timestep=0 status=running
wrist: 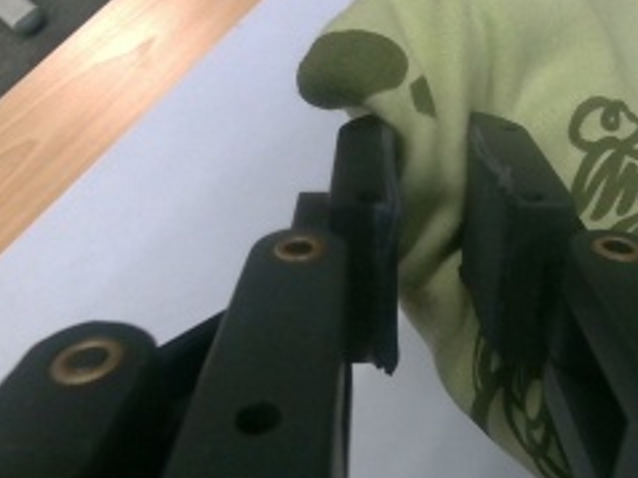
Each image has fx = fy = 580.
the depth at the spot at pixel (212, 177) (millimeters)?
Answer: 267
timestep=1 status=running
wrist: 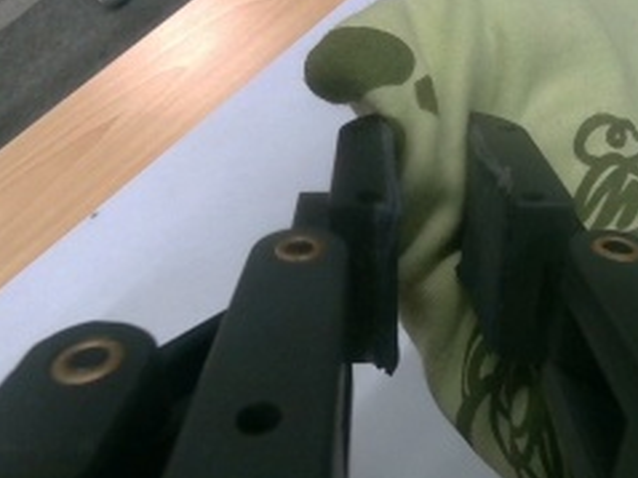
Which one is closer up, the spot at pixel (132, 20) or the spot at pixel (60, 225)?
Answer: spot at pixel (60, 225)
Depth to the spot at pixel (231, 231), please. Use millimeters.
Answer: 278
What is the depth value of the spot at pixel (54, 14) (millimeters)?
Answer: 1420
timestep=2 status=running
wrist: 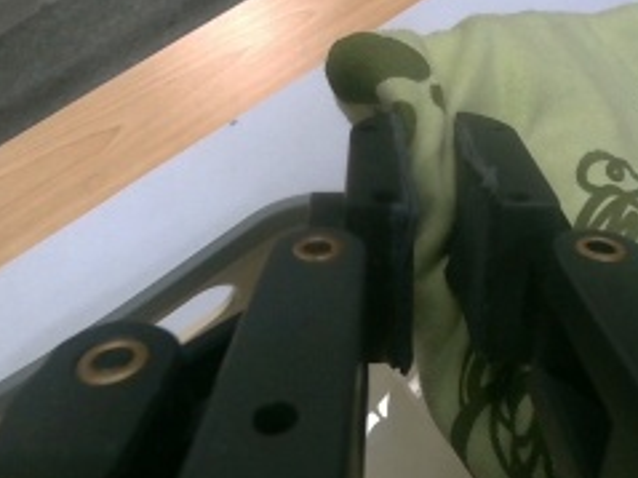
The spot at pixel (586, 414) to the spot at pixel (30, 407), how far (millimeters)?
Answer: 64
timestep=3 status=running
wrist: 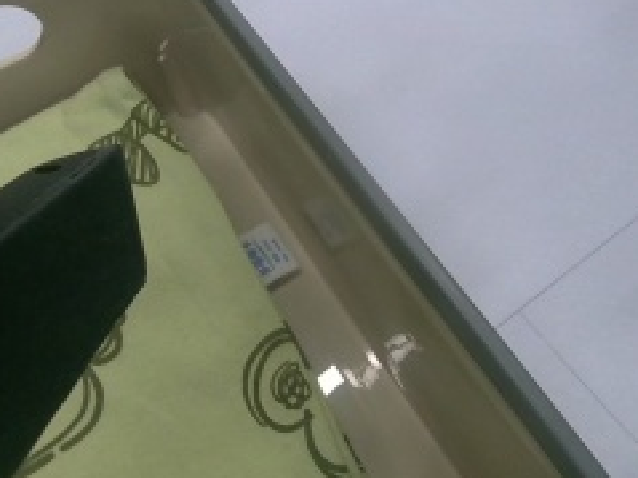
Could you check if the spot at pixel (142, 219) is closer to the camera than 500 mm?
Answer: yep
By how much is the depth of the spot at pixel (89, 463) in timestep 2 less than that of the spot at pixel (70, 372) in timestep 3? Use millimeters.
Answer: 23
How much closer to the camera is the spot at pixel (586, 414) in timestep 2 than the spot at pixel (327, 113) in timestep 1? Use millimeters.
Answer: 220
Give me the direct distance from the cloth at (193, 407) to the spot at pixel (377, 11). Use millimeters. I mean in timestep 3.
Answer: 224
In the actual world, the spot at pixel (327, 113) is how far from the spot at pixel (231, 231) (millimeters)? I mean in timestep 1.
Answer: 76
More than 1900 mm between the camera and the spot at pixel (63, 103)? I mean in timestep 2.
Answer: nope
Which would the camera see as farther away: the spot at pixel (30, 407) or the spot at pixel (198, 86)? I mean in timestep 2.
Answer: spot at pixel (198, 86)
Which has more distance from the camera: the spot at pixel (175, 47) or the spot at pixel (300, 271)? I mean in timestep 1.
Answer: spot at pixel (175, 47)
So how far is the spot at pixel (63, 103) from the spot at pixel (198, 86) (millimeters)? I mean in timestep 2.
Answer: 1075
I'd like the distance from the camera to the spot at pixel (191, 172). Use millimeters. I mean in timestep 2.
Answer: 313
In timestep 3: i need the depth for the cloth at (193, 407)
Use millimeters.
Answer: 183
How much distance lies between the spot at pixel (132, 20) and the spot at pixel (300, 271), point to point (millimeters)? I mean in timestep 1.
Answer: 1437
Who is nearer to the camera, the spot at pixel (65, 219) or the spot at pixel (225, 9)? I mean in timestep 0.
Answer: spot at pixel (65, 219)
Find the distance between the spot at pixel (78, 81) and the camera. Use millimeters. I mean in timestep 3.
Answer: 244
